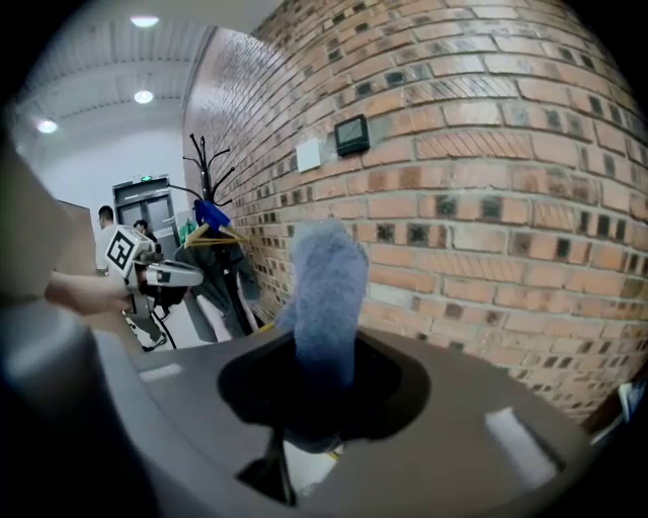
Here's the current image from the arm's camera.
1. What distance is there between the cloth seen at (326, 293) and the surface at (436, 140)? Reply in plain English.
Just about 0.355 m.
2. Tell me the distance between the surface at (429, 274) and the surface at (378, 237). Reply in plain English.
Approximately 0.153 m.
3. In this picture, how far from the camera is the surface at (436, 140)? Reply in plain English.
Roughly 0.216 m.
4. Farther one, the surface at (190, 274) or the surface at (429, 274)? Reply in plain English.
That's the surface at (429, 274).
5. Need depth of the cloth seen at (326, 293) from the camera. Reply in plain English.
Roughly 0.078 m from the viewpoint.
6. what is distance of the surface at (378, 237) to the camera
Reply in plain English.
About 0.370 m.
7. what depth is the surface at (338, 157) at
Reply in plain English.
The depth is 0.363 m.
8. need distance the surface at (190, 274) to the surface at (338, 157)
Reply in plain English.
They're about 0.423 m apart.
